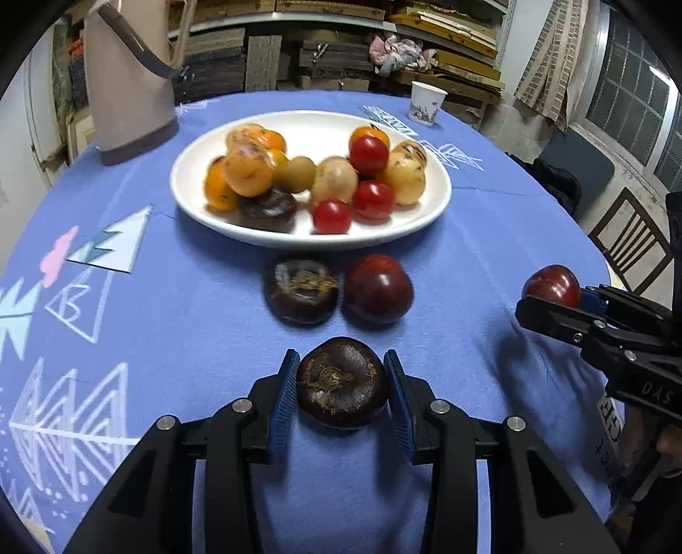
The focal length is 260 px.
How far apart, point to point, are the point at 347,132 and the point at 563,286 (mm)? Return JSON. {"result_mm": 296}
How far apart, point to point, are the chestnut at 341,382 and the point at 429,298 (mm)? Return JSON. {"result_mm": 99}
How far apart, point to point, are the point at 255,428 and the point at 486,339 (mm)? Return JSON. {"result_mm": 154}
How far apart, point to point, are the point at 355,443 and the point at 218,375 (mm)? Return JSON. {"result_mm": 80}
